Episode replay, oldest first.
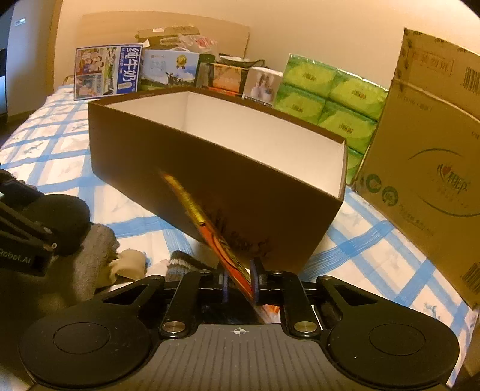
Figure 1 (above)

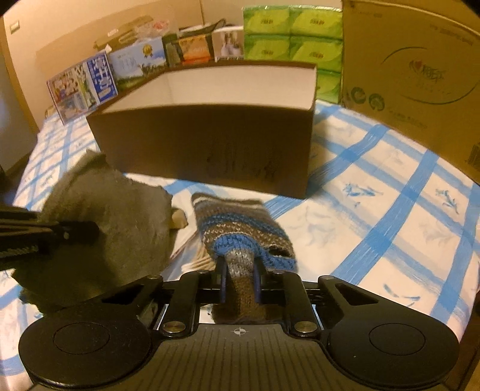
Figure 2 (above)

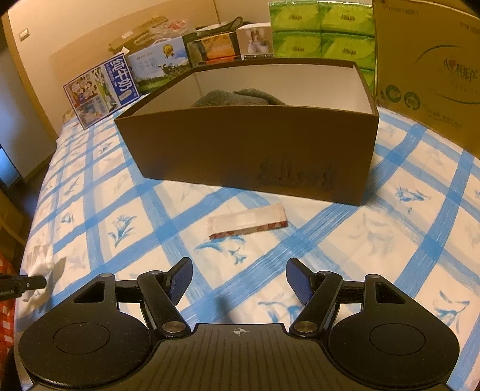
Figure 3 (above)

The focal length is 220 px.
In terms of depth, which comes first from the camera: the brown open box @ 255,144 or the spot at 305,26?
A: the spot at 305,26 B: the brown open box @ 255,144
B
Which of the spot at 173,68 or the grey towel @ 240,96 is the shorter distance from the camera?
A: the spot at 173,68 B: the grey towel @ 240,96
B
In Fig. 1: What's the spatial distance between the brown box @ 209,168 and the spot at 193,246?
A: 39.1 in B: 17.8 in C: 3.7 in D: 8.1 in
C
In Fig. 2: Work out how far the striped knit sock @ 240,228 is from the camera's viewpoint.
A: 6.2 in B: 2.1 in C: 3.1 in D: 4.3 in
A
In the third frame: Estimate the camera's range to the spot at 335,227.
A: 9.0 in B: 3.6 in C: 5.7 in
A
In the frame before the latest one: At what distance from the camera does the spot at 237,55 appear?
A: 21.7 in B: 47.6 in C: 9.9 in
A
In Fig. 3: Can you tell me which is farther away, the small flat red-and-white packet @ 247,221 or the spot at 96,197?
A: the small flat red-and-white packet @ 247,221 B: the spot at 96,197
B
